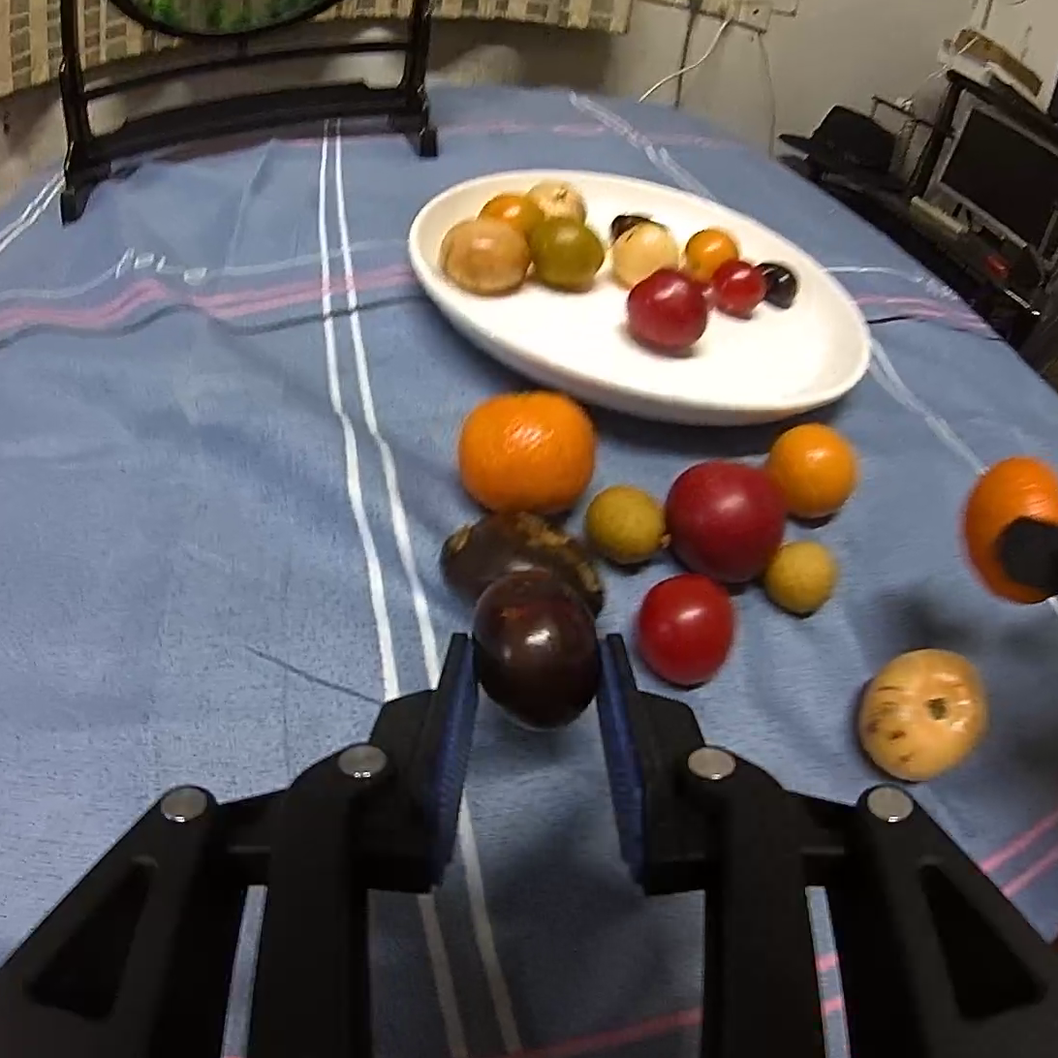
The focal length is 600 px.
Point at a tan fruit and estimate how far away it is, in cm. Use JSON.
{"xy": [921, 713], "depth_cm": 14.4}
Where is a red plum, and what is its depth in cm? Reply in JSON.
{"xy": [725, 521], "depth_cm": 18.2}
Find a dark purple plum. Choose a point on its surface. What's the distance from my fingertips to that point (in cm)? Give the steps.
Where the fingertips would meet: at (532, 653), depth ≈ 13.1 cm
Dark purple plum: at (536, 658), depth ≈ 10.7 cm
Ahead = object depth - fingertip depth = 10.7 - 13.1 = -2.4 cm
Right of the fingertips ≈ 0.1 cm
Down from the fingertips ≈ -0.5 cm
Straight-line distance = √(ahead² + right² + down²) = √((-2.4)² + 0.1² + (-0.5)²) = 2.5 cm
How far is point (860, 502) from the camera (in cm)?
23.6
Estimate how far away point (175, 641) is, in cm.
15.5
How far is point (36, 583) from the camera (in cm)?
15.5
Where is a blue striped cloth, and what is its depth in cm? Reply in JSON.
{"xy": [48, 561], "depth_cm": 16.2}
